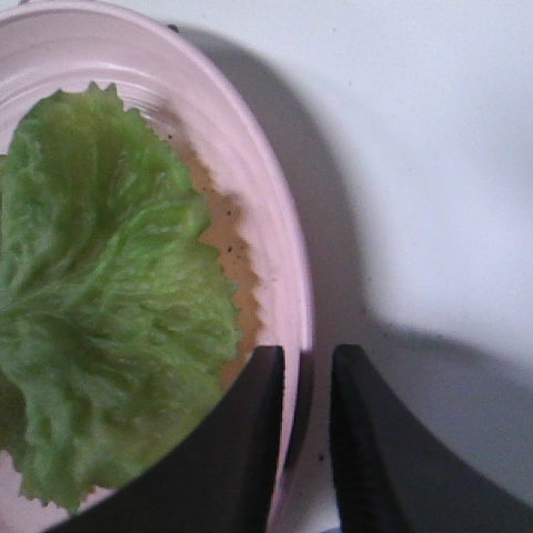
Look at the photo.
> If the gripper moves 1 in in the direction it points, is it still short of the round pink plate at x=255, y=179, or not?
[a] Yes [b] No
a
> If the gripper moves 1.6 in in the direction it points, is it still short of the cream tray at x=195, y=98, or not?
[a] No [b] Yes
b
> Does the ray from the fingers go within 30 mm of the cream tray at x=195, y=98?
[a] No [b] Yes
a
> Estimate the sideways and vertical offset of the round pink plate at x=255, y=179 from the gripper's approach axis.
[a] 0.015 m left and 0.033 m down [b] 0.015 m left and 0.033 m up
b
